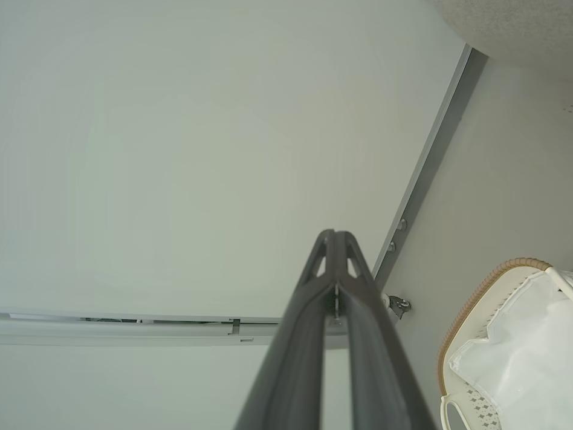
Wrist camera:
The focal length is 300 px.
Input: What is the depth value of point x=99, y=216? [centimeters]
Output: About 75.9 centimeters.
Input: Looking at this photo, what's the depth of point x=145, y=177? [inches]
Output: About 28.5 inches from the camera.
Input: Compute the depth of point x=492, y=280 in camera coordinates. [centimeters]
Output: Depth: 35.9 centimeters.
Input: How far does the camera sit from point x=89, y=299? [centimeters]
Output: 90.0 centimeters, roughly.
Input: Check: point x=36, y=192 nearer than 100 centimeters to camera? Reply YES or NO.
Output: YES
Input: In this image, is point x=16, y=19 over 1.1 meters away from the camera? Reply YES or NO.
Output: NO
